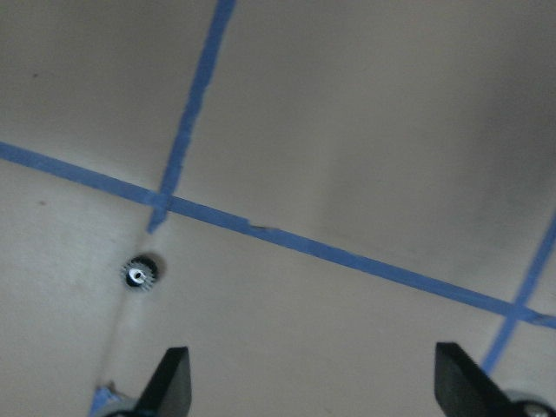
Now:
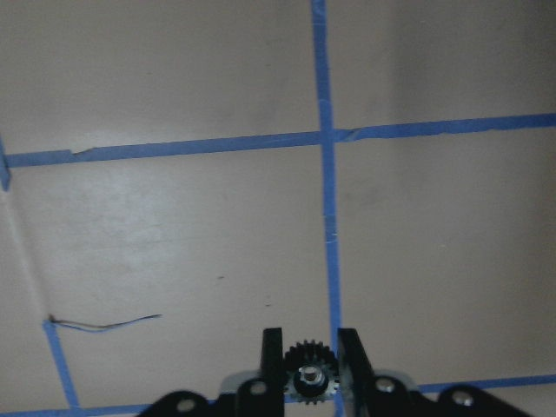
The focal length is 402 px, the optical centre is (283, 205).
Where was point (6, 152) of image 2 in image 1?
[174, 194]
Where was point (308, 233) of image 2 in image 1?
hidden
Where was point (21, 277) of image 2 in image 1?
[108, 331]
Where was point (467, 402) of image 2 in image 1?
on the gripper
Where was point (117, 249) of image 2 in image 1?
[238, 342]
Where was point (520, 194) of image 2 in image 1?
out of view
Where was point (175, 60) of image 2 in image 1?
[409, 178]
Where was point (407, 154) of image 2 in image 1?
out of view
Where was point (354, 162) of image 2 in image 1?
[528, 345]
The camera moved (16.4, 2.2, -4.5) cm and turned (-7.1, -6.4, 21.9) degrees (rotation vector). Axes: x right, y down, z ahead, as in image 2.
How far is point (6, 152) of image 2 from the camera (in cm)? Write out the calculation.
In image 1: (174, 194)
Lens distortion: small
Without the rotation = (174, 194) rotated by (7.1, 6.4, -21.9) degrees = (214, 178)
Parallax in x = 214 - 6 = 208 px
Pixels from centre = 214 - 283 = -69 px
Depth = (focal length · move right - pixels from centre · move ahead) / parallax = (402 · 16.4 - (-69) · (-4.5)) / 208 = (6592.8 - 310.5) / 208 = 6282.3 / 208 = 30.2 cm
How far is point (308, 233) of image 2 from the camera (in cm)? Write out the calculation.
In image 1: hidden, so can't triangulate
Depth by eye ≈ 32.4 cm
